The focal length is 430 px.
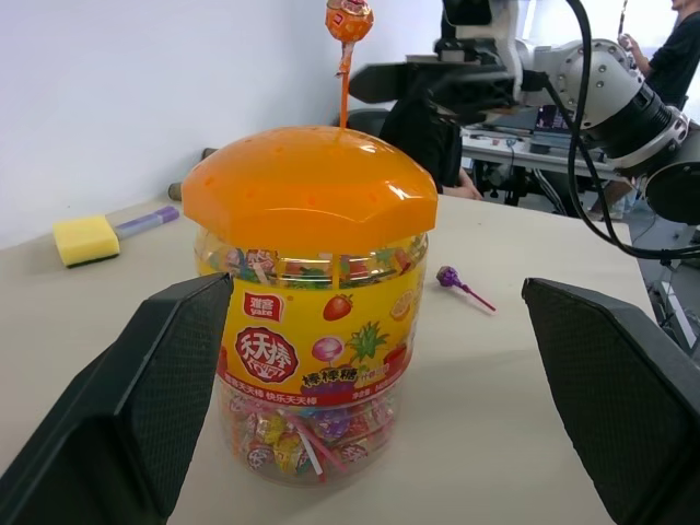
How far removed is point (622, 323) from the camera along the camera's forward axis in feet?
0.231

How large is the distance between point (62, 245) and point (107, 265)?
0.053m

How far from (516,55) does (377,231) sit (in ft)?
0.666

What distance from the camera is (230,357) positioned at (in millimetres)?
226

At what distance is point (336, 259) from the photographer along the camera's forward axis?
0.638 ft

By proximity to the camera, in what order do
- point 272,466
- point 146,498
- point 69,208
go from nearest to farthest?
point 146,498
point 272,466
point 69,208

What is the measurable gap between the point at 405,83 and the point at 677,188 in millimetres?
235

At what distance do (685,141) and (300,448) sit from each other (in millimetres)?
373

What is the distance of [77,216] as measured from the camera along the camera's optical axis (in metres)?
0.619

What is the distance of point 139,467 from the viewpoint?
6.1cm

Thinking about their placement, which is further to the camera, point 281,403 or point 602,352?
point 281,403

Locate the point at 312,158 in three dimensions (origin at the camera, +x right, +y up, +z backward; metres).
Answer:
(-0.017, 0.050, -0.203)

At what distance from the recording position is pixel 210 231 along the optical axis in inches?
8.10

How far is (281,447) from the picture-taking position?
25.2 centimetres

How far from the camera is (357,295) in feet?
0.657

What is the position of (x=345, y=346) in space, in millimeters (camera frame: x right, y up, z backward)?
(-2, -40, -211)

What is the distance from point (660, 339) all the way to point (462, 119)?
9.81 inches

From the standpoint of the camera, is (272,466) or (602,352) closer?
(602,352)

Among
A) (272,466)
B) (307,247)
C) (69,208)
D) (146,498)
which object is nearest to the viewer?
(146,498)

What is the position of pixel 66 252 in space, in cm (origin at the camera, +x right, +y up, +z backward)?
(-33.2, 1.3, -50.1)

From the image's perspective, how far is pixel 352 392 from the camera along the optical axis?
226 millimetres

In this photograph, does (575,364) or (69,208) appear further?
(69,208)

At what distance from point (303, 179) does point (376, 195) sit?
3.3cm
